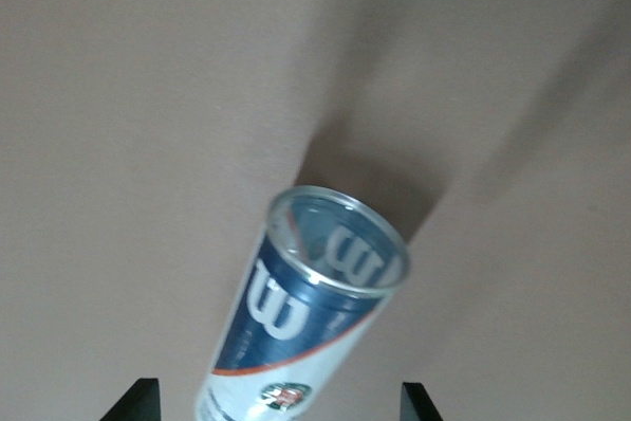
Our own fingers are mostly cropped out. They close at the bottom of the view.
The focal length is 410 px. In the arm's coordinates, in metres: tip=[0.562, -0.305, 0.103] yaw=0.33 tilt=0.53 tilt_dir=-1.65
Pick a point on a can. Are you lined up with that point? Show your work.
Can: at (330, 262)
Spot straight below the gripper: (303, 338)
Gap right in the image ≈ 0.003 m
Gap up in the image ≈ 0.008 m
Image right, in the arm's axes = (cos(yaw), sin(yaw)) = (cos(0.33), sin(0.33)) = (0.946, 0.324)
Image up, in the arm's axes = (-sin(yaw), cos(yaw)) = (-0.324, 0.946)
Move = gap right * image right + gap up * image up = 0.003 * (0.946, 0.324) + 0.008 * (-0.324, 0.946) = (0.000, 0.009) m
Target = tip + move = (0.562, -0.305) + (0.000, 0.009) = (0.562, -0.296) m
Length of the move = sqrt(0.000^2 + 0.009^2) = 0.009 m
Lined up (within 0.02 m)? 0.009 < 0.02, so yes
